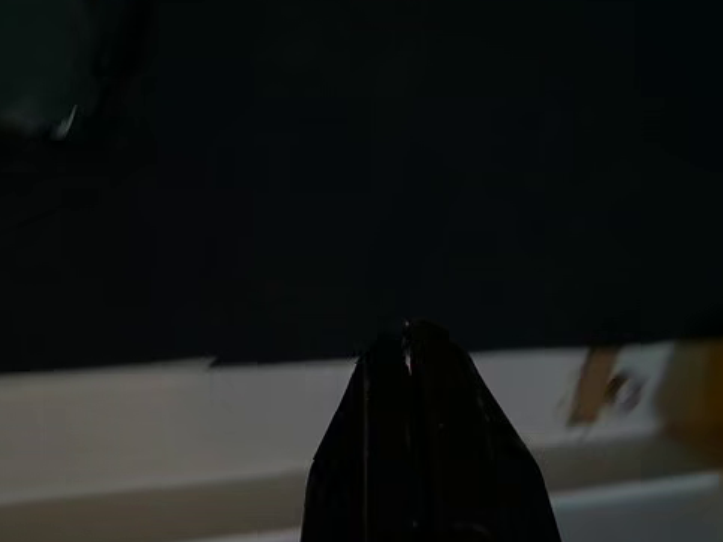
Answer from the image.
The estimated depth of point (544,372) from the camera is 803 mm.
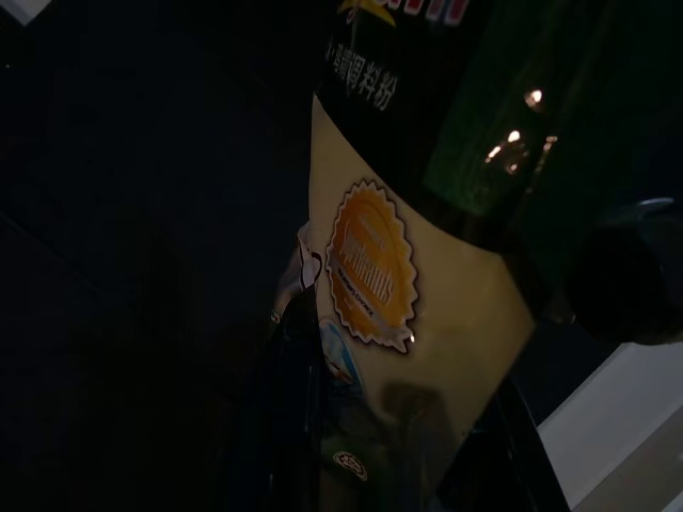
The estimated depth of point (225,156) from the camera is 465 mm.
